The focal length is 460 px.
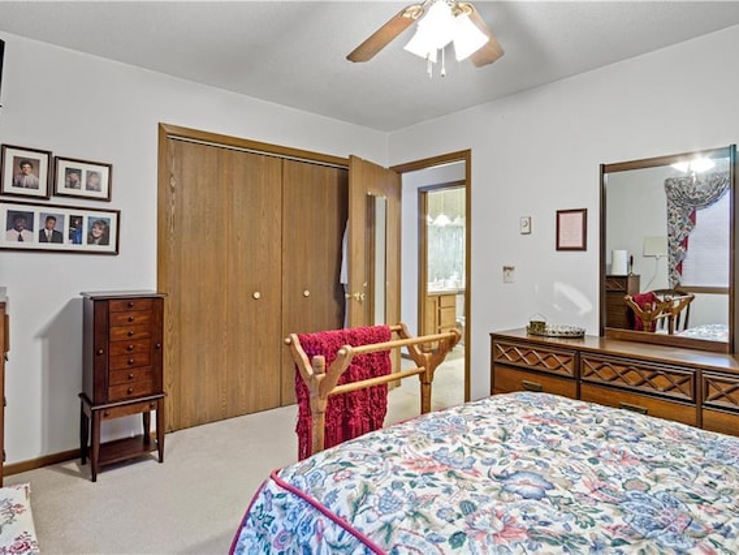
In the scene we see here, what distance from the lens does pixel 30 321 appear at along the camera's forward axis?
2.62 m

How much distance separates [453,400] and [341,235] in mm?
1797

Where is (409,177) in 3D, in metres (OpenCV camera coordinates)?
(0.49, -1.24, 5.74)

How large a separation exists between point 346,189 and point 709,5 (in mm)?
2760

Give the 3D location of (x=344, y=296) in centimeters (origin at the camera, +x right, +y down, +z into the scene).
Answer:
(-24, 17, 426)

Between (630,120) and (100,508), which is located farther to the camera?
(630,120)

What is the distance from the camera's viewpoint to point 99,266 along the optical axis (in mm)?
2866

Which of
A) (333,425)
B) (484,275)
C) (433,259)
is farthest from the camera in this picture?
(433,259)

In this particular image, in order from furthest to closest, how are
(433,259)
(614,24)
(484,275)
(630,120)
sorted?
(433,259) > (484,275) > (630,120) > (614,24)

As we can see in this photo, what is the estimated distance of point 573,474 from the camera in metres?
1.16

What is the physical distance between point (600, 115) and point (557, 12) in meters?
0.94

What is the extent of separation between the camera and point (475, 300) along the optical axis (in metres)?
3.74

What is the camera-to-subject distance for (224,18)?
2.37 meters

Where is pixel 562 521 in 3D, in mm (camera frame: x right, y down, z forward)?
(391, 495, 952)

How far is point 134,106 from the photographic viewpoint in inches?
117

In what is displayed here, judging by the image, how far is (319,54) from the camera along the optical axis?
109 inches

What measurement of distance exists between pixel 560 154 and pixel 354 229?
1.64 m

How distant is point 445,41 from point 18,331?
2.77 metres

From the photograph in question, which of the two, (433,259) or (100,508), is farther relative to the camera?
(433,259)

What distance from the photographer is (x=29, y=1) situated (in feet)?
7.22

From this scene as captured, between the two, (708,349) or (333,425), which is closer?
(333,425)

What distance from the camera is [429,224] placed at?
627 cm

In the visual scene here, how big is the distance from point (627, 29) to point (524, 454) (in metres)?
2.41
